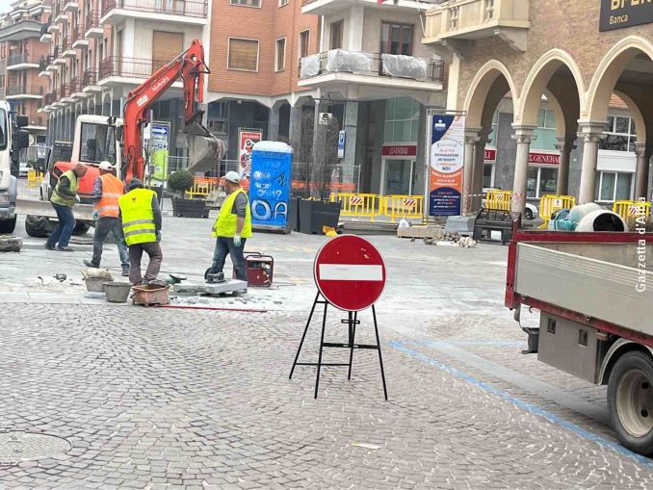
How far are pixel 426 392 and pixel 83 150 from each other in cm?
2038

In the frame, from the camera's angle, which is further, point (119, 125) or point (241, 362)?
point (119, 125)

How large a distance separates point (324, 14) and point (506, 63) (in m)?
13.9

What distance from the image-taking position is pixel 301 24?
44844 millimetres

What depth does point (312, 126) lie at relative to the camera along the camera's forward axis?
119 feet

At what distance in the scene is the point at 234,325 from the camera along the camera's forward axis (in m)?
10.9

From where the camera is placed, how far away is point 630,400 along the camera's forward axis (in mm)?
6844

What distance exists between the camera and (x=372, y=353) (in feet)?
32.2

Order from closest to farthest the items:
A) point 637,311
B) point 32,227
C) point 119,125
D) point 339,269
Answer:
1. point 637,311
2. point 339,269
3. point 32,227
4. point 119,125

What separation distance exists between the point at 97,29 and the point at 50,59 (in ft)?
90.6

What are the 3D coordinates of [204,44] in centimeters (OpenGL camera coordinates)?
(-609, 1002, -4684)

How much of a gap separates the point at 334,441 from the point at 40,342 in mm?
3963

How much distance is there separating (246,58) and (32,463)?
43.9 meters

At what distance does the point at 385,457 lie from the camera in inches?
239

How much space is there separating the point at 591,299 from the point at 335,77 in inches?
1267

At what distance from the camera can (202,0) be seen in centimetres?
4694

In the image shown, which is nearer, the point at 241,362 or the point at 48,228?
the point at 241,362

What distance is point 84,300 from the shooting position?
12.0 m

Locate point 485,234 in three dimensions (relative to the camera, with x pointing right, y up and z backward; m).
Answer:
(4.89, 0.33, -28.77)

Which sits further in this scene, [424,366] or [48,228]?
[48,228]

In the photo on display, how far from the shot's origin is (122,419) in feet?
21.5

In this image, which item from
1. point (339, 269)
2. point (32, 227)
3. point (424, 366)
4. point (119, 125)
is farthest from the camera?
point (119, 125)

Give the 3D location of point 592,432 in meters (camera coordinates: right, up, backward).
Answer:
(2.03, -1.43, -7.15)
